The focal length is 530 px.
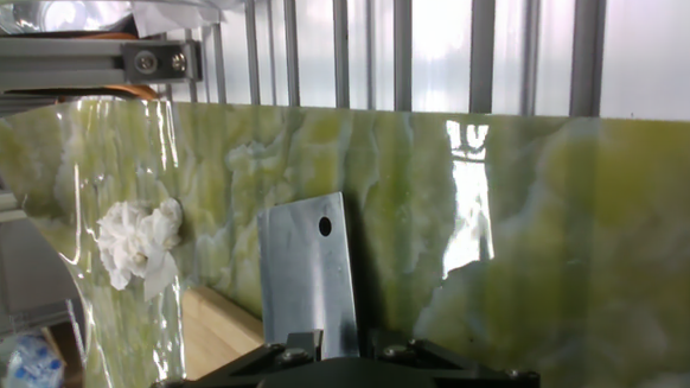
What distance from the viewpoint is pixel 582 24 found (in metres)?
0.17

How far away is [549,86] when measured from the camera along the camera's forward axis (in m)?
0.18

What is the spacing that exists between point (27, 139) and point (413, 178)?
48.6 cm

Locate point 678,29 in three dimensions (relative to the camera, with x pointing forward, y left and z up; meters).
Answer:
(0.149, -0.094, 0.046)

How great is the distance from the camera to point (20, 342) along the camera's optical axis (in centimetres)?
209.5

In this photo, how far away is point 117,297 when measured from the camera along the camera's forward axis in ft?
1.88

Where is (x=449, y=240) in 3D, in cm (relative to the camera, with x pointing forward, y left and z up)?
(22.1, -4.3, -1.9)

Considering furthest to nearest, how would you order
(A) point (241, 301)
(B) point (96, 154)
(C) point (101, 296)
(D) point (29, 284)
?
(D) point (29, 284) > (C) point (101, 296) > (B) point (96, 154) > (A) point (241, 301)

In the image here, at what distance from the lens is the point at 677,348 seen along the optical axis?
6.29 inches

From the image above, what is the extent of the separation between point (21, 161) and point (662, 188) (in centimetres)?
59.8

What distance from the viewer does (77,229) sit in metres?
0.61

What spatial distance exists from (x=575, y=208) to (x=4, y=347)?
2.42m

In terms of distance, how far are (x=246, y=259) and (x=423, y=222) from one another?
16.2 centimetres

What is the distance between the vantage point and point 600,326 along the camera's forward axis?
0.582 ft

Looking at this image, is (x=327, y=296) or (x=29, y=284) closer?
(x=327, y=296)

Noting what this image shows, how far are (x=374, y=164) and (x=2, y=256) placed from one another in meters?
2.08

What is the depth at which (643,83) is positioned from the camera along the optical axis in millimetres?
158

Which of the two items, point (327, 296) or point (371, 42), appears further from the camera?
point (327, 296)

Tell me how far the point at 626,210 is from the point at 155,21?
0.30 metres

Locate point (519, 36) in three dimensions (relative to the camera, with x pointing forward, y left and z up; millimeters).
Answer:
(186, -61, 55)

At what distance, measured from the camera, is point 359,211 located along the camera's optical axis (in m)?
0.26

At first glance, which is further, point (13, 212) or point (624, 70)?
point (13, 212)

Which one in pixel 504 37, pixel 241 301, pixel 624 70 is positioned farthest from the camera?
pixel 241 301
